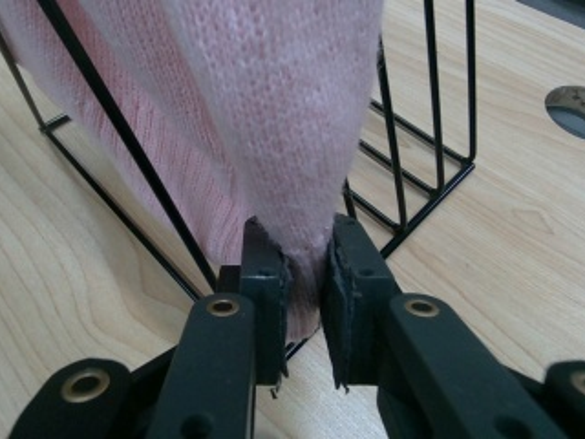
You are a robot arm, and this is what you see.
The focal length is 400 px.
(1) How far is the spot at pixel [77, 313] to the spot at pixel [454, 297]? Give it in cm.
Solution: Estimated: 17 cm.
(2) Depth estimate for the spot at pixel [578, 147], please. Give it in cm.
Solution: The depth is 24 cm.
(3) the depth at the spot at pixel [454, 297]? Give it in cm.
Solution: 19 cm.
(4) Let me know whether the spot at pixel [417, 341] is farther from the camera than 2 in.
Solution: yep
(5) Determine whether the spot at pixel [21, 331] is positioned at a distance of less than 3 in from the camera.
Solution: nope
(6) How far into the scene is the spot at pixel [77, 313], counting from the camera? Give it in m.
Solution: Somewhere near 0.17 m.
